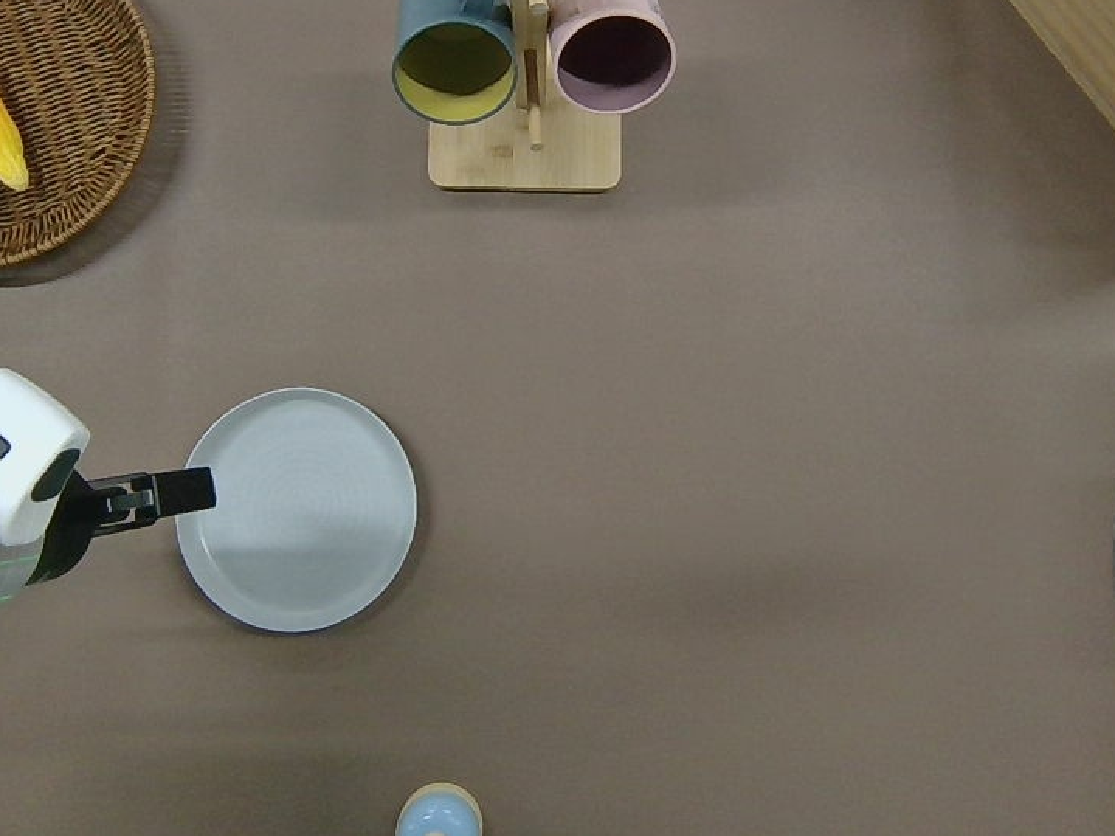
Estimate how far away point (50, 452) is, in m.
0.562
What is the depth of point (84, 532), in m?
0.629
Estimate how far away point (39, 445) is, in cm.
56.1
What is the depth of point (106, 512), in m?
0.648
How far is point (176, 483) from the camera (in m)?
0.669
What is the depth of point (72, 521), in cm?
61.9
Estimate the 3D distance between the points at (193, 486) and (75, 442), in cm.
13.3
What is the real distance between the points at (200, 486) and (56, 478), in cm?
13.0
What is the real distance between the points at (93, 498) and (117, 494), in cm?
1.8
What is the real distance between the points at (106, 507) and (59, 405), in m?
0.101
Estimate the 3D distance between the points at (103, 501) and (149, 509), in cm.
2.9
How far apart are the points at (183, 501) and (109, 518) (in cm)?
4.3
